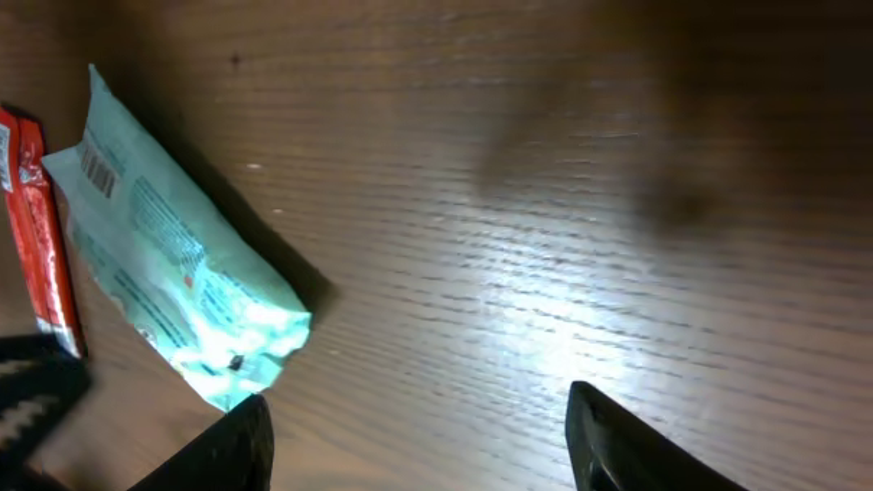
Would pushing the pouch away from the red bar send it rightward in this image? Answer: Yes.
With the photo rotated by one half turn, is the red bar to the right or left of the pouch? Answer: Right.
